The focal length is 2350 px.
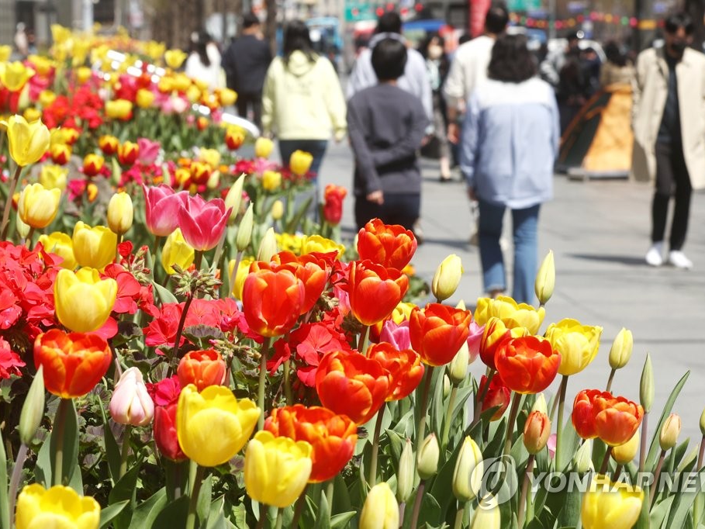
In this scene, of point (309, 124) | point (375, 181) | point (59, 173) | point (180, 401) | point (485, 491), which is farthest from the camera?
point (309, 124)

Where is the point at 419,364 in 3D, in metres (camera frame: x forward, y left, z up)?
(3.47, -0.10, -0.15)

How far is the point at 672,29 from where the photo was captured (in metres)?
16.6

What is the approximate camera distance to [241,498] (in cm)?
399

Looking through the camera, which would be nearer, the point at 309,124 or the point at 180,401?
the point at 180,401

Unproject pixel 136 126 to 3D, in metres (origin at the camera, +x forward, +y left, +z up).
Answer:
(14.52, 1.33, 0.86)

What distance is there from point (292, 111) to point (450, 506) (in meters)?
12.9

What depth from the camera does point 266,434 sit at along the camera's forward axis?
273 centimetres

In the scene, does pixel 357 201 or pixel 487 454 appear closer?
pixel 487 454

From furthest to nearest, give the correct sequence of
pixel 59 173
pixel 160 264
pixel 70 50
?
1. pixel 70 50
2. pixel 59 173
3. pixel 160 264

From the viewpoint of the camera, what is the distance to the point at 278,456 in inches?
106

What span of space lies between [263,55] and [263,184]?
53.8 ft

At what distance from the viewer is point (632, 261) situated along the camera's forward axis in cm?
1747

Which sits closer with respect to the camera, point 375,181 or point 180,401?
point 180,401

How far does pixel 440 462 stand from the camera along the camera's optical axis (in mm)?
4112

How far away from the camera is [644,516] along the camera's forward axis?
3563 mm

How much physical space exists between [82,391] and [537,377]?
77cm

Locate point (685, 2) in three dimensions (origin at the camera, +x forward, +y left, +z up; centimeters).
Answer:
(2966, -421, 331)

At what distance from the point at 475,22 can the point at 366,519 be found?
31710 mm

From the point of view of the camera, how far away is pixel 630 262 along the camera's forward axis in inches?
685

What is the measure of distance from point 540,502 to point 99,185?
5504 mm

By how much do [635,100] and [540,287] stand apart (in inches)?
507

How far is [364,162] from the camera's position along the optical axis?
1293 cm
